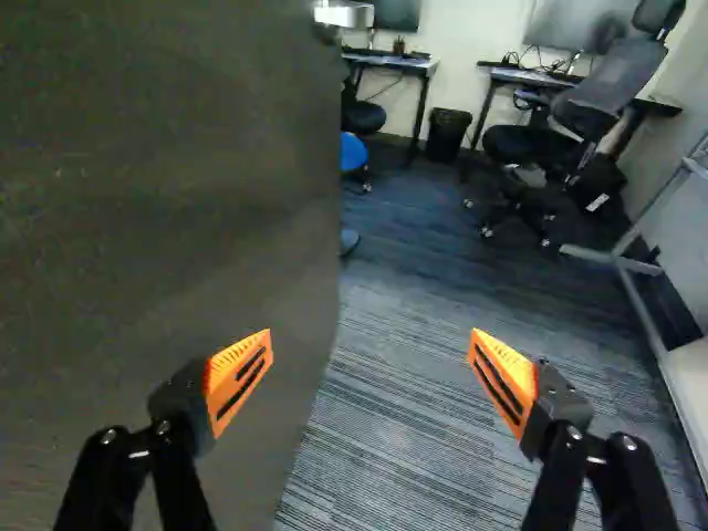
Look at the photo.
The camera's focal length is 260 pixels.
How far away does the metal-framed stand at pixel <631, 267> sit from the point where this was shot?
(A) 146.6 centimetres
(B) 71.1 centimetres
A
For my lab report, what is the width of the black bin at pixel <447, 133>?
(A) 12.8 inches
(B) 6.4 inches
A
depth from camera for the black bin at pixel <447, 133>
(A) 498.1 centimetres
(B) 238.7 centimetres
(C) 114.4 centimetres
B
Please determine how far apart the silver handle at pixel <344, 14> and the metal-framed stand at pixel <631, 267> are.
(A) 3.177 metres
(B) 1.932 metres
B
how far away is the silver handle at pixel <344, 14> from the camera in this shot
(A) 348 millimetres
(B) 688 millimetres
A
